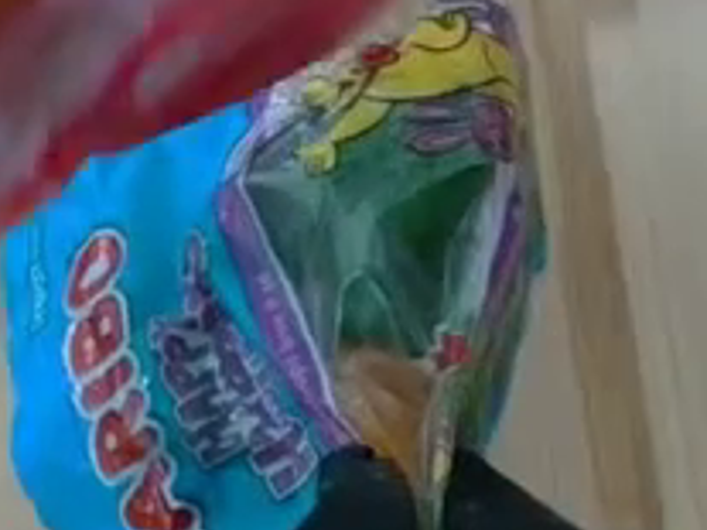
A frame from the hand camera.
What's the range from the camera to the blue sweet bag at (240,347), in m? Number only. 0.117
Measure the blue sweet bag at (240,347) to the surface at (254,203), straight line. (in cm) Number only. 1.5
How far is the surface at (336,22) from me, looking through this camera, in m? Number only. 0.291
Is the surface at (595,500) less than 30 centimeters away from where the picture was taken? Yep.
